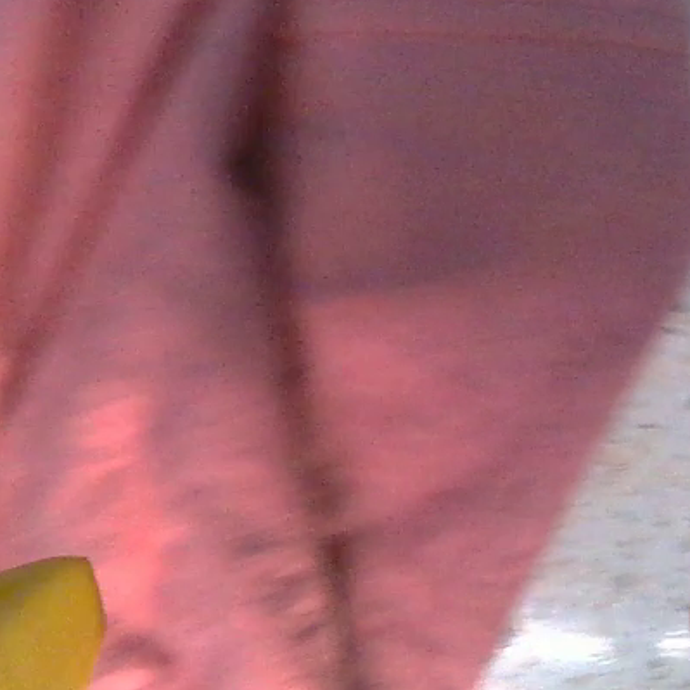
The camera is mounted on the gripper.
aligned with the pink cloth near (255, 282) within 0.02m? no
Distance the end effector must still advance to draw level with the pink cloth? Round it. 0.08m
